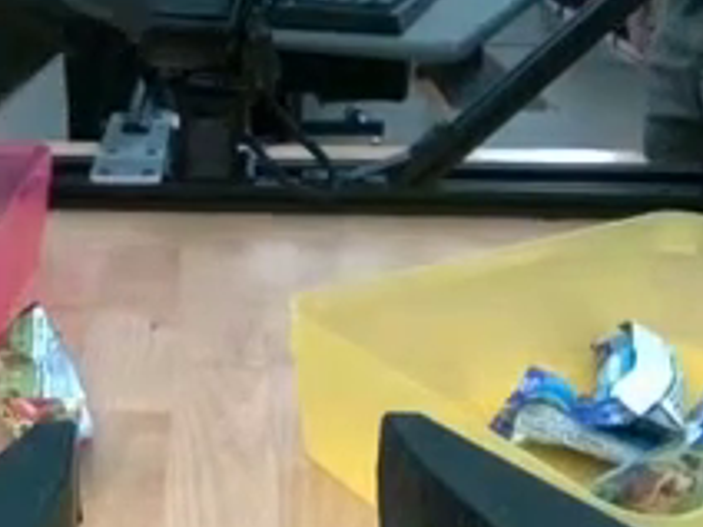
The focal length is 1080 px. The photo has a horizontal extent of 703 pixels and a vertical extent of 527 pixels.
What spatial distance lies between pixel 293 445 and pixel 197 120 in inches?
13.10

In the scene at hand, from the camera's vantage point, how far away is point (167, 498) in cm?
43.3

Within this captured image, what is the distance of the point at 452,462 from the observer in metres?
0.10

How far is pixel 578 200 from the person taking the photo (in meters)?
0.79

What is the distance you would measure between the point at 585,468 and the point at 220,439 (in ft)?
0.51

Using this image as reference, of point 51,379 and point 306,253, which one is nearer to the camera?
point 51,379

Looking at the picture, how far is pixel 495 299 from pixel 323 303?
0.341ft

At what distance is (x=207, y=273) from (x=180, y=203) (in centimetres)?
11.6

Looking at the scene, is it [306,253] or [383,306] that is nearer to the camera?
[383,306]

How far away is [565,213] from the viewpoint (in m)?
0.79

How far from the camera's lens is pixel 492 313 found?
543 mm

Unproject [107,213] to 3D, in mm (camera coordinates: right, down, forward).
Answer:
(-176, -36, 758)

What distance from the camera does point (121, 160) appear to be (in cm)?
80.8

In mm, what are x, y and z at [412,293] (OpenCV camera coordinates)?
(25, 14, 511)

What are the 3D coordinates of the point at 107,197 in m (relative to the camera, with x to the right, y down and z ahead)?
(-0.179, -0.048, 0.769)

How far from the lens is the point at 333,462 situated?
1.515 ft

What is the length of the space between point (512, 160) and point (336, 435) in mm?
446

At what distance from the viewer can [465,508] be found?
3.45 inches

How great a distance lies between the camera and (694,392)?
561mm

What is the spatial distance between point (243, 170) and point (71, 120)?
459 mm
